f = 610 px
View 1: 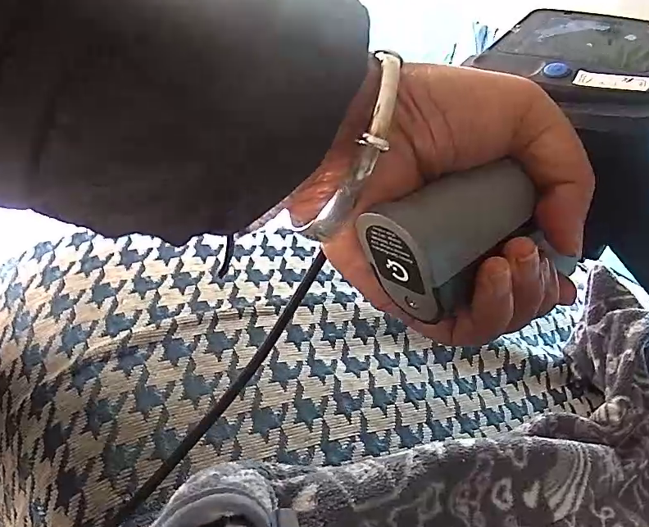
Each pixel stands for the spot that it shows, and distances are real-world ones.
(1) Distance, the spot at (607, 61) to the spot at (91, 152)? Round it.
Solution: approx. 18 cm
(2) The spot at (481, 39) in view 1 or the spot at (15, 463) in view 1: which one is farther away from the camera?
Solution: the spot at (481, 39) in view 1
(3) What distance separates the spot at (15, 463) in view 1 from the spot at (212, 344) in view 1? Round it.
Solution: approx. 10 cm
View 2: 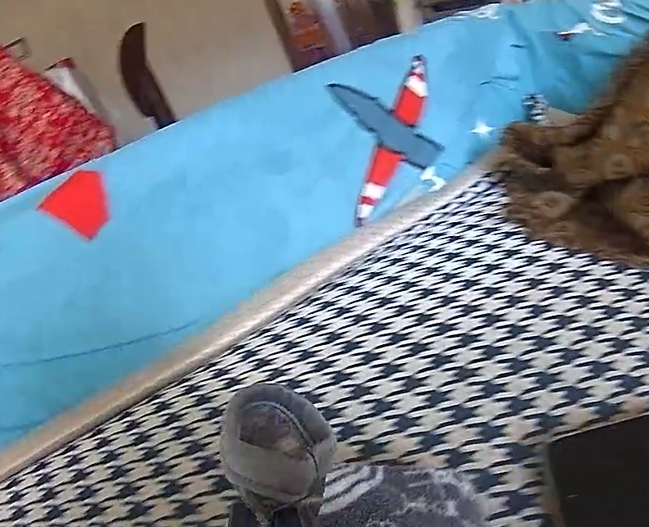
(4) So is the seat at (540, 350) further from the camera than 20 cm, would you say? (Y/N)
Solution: Y
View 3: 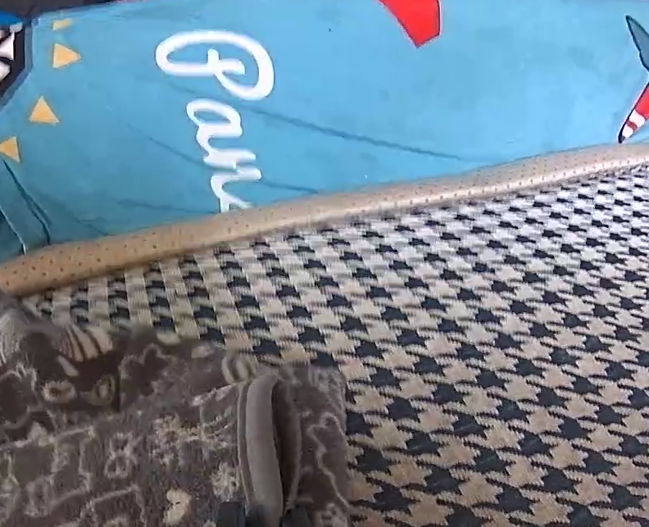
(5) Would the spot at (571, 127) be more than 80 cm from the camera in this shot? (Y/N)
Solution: N
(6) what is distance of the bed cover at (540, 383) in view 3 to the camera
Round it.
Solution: approx. 29 cm
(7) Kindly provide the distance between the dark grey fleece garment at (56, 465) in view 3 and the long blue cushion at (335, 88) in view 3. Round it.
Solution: approx. 37 cm
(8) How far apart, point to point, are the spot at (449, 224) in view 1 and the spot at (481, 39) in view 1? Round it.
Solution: approx. 61 cm
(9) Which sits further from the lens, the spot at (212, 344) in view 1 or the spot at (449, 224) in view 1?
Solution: the spot at (212, 344) in view 1
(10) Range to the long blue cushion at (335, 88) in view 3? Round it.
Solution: approx. 46 cm
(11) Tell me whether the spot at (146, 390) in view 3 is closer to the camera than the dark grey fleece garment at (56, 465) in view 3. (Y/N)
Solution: N
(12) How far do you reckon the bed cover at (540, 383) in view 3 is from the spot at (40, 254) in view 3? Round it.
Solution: approx. 33 cm
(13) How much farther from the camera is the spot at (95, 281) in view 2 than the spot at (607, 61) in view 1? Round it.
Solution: 26 cm
